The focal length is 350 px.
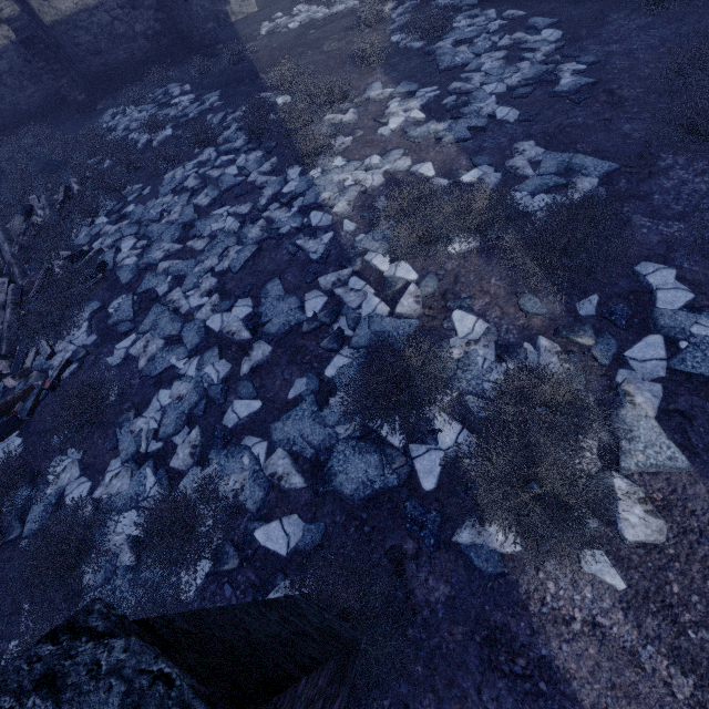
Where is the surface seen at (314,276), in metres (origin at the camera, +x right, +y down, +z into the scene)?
(-0.58, -1.12, 5.08)

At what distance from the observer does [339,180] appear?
614cm

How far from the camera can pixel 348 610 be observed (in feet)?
8.54

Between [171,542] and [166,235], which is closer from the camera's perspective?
[171,542]

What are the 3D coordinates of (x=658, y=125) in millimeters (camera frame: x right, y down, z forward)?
(4232, -3184, 4934)

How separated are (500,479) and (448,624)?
116 cm

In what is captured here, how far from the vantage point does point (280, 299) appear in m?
4.92

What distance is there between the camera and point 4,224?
8305 millimetres

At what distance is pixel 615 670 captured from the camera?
2336mm

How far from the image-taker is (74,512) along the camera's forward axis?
12.7 feet

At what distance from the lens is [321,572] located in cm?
296

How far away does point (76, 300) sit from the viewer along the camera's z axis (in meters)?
6.15

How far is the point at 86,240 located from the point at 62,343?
2929 millimetres

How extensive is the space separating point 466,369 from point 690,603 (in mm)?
2273

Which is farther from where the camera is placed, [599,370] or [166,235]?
[166,235]

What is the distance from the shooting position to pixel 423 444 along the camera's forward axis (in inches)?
133

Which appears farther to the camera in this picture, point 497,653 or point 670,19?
point 670,19

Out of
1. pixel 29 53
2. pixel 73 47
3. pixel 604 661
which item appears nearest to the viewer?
pixel 604 661

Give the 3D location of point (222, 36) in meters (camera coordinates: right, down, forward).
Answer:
(-5.20, -12.51, 13.92)

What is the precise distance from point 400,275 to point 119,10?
15576mm

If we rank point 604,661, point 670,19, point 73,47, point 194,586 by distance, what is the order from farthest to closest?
point 73,47
point 670,19
point 194,586
point 604,661

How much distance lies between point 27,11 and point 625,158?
17350mm

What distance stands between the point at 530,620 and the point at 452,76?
29.4 feet
